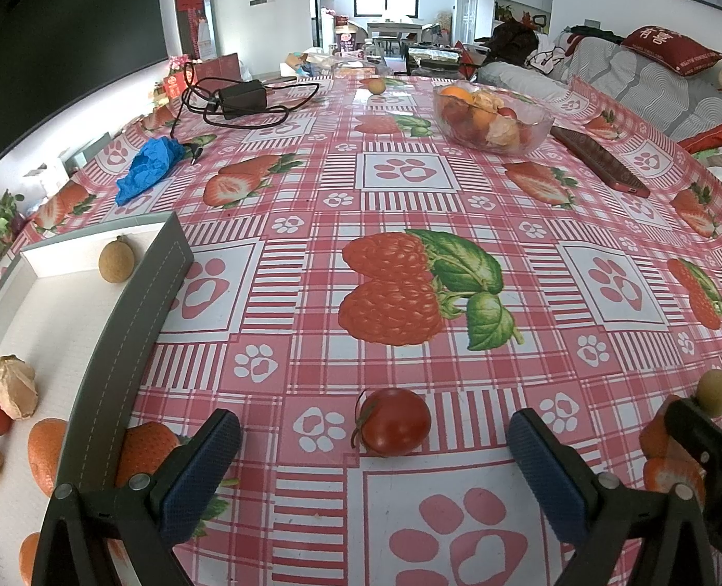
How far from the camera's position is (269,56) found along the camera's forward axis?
3.45m

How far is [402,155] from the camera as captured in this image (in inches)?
10.14

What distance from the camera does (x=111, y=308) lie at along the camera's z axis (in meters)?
0.15

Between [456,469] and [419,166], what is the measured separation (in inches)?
8.68

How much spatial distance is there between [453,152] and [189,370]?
0.889 feet

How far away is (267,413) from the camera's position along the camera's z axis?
112mm

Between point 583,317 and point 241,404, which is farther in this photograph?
point 583,317

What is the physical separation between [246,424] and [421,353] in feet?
0.25

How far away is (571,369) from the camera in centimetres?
11.8

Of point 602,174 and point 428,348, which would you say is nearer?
point 428,348

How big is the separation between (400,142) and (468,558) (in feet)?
1.02

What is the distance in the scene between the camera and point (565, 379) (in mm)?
115

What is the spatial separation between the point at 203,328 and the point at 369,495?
106 mm

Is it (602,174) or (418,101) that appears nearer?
(602,174)

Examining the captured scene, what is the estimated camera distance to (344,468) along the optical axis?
9.8cm

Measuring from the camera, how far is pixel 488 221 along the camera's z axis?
7.50 inches

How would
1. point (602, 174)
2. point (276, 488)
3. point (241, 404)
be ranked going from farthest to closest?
point (602, 174) > point (241, 404) > point (276, 488)

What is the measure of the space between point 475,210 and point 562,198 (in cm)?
9.3

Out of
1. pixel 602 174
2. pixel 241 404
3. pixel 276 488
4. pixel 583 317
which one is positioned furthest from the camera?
pixel 602 174

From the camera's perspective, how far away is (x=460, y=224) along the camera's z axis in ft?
0.62

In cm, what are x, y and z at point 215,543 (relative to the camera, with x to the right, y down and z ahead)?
(-5.2, 8.5, 7.7)

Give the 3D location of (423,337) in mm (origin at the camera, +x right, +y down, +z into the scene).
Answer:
(27, 19, 134)

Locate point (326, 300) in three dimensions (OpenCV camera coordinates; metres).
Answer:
(-0.016, 0.003, 0.149)
